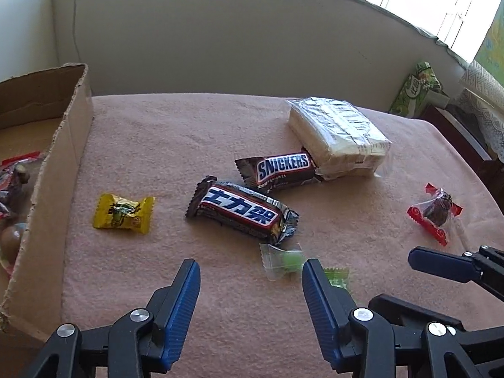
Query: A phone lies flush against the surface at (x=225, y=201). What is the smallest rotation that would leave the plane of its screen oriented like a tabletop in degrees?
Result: 10
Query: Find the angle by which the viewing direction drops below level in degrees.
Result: 46
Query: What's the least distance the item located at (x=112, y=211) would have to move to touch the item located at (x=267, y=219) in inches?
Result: 1.0
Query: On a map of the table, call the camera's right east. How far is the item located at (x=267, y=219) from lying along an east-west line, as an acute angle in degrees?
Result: 16
